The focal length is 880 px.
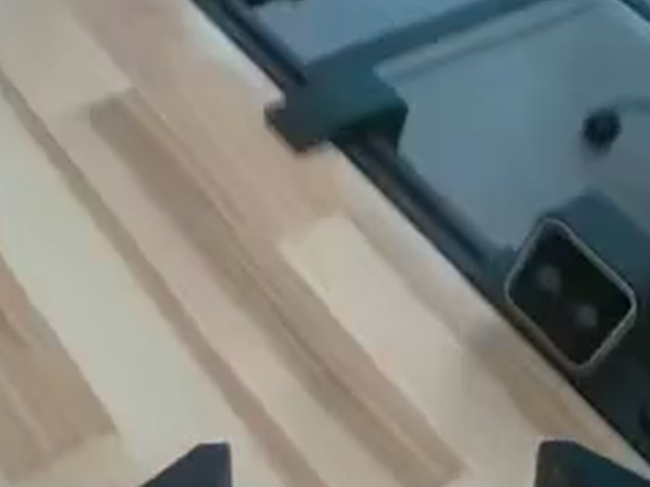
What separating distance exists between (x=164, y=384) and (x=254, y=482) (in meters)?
0.046

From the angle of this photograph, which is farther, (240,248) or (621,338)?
(240,248)

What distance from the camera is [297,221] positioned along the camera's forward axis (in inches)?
13.68

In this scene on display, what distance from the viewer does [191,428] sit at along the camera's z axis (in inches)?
11.09

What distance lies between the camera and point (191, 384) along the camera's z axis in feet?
0.958

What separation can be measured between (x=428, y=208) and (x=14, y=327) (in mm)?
167

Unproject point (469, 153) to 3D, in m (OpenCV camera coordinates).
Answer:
(0.243, -0.148, 1.513)

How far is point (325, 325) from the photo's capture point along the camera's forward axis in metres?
0.316

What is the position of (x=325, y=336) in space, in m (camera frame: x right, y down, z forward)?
(0.000, 0.033, 0.313)

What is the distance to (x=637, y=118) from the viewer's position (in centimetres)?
161.6

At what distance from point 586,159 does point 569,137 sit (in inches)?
2.28

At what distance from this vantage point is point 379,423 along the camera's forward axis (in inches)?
11.52

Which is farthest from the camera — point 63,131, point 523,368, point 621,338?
point 63,131

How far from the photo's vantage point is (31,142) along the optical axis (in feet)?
1.161

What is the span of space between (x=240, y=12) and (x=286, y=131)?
0.086 metres

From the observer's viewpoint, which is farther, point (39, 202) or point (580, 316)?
point (39, 202)

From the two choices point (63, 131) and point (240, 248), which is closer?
point (240, 248)

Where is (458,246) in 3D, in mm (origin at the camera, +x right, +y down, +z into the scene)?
(52, 2, 350)

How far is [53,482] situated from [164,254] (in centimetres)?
9.8

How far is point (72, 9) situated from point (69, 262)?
0.489 ft

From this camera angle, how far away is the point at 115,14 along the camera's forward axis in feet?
1.362

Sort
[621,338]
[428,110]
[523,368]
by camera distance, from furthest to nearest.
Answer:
[428,110], [523,368], [621,338]

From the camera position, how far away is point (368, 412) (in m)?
0.295
